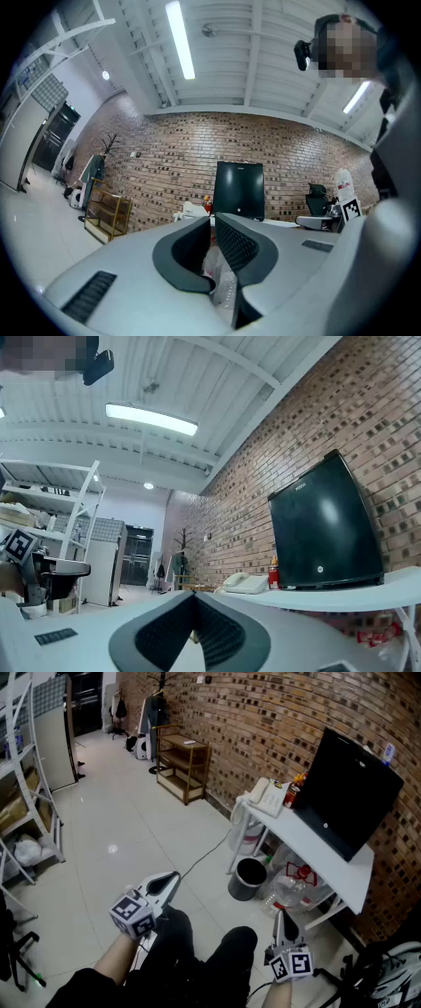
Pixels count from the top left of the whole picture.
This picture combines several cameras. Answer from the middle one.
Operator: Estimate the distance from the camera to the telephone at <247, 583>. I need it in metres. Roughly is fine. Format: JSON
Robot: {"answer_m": 0.6}
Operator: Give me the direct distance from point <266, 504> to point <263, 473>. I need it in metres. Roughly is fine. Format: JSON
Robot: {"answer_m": 0.3}
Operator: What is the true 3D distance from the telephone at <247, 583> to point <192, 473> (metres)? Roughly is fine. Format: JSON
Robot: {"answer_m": 2.4}
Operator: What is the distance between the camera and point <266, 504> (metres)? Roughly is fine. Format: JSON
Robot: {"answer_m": 1.2}
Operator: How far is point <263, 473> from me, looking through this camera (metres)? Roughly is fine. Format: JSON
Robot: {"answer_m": 1.3}
